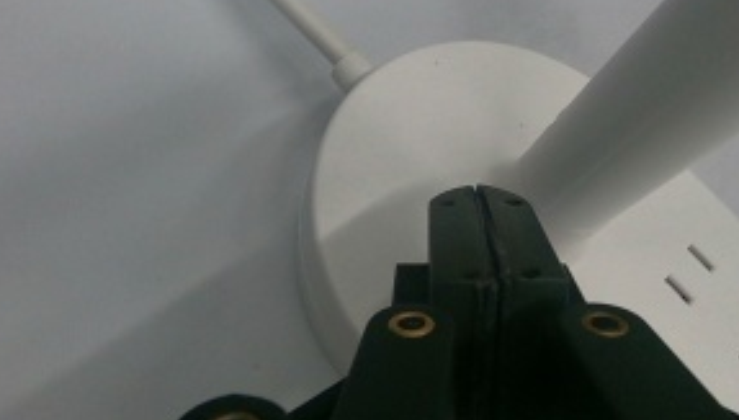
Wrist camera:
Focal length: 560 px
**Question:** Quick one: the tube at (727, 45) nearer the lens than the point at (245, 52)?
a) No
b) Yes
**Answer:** b) Yes

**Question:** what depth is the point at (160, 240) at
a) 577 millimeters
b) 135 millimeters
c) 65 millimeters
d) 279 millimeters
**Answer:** b) 135 millimeters

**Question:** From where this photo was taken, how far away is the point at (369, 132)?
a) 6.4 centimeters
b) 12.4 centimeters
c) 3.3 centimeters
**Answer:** b) 12.4 centimeters

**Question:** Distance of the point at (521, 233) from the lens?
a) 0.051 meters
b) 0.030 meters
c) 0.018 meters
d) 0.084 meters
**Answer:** d) 0.084 meters

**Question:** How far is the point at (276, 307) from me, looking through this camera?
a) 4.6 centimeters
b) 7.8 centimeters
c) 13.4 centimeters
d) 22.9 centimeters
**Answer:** c) 13.4 centimeters

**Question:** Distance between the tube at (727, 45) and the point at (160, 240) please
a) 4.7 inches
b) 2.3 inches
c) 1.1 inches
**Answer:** a) 4.7 inches

